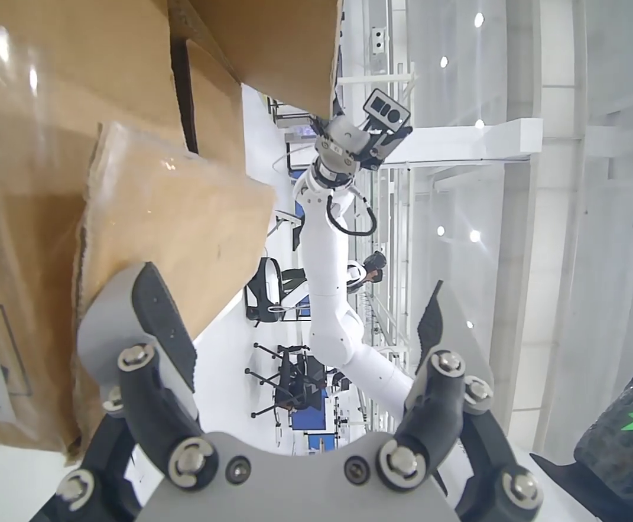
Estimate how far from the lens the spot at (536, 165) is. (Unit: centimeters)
546.0 cm
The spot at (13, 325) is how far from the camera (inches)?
3.0 in
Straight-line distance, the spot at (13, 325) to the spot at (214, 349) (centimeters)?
237.8 cm
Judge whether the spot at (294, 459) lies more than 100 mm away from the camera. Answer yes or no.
No
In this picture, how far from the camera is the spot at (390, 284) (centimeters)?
713.5 cm
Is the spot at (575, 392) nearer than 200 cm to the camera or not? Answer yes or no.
No
